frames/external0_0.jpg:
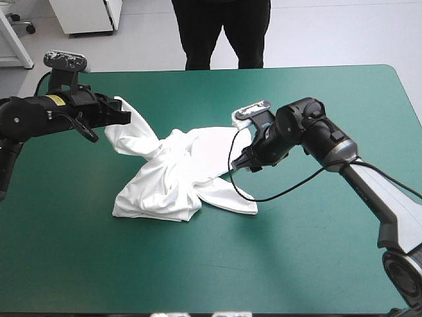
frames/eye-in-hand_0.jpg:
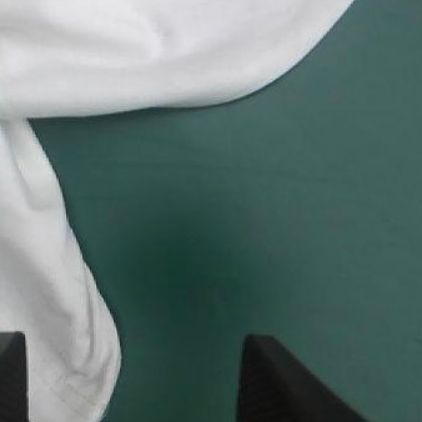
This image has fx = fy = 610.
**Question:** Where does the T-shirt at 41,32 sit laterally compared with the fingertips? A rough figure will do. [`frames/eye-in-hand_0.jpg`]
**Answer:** Left by 4 cm

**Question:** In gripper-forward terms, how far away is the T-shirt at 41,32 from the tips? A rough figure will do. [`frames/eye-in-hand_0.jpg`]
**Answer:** Roughly 15 cm

